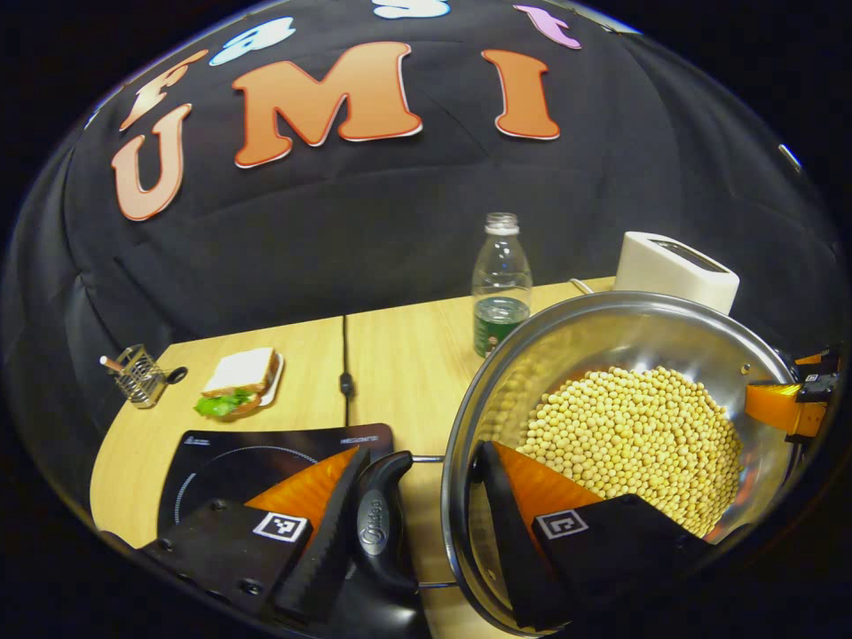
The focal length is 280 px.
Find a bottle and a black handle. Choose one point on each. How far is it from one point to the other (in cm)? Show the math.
Bottle: pixel (501, 273), depth ≈ 26.8 cm
Black handle: pixel (379, 520), depth ≈ 8.0 cm
Offset across the image ≈ 16.9 cm
Depth offset = 26.8 − 8.0 = 18.8 cm
Distance = √(offset across the image² + depth offset²) = √(16.9² + 18.8²) = 25.3 cm
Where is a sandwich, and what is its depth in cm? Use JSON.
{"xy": [241, 380], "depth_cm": 32.6}
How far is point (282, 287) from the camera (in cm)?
51.9
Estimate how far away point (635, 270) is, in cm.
35.5
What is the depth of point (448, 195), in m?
0.446
